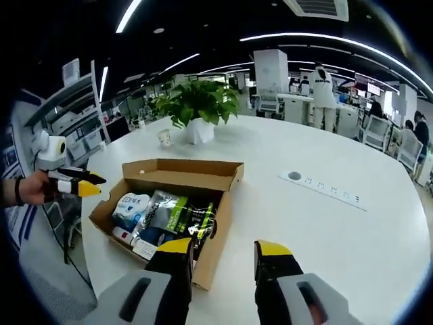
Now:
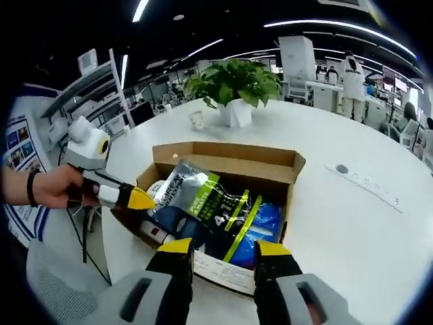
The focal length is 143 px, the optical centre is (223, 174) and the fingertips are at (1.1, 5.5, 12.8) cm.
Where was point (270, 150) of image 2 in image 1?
[219, 163]
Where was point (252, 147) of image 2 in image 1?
[204, 162]
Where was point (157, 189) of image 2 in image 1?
[126, 200]
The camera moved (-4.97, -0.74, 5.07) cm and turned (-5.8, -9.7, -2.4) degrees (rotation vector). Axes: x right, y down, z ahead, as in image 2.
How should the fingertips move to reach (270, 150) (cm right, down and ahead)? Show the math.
Match in image 1: (219, 163)
Lens distortion: too large to triangulate
Estimated depth ≈ 32.8 cm
Right of the camera ≈ 11.4 cm
Down from the camera ≈ -5.8 cm
From the fingertips = (right, down, depth) - fingertips = (11.4, -5.8, 32.8) - (1.1, 5.5, 12.8) = (10.3, -11.3, 20.0) cm
Would the fingertips close on that exact spot? no
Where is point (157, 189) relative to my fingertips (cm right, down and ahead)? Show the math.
Match in image 1: (126, 200)
Lens distortion: too large to triangulate
Estimated depth ≈ 26.6 cm
Right of the camera ≈ -13.4 cm
Down from the camera ≈ 3.1 cm
From the fingertips = (right, down, depth) - fingertips = (-13.4, 3.1, 26.6) - (1.1, 5.5, 12.8) = (-14.5, -2.4, 13.8) cm
Would the fingertips close on that exact spot? no
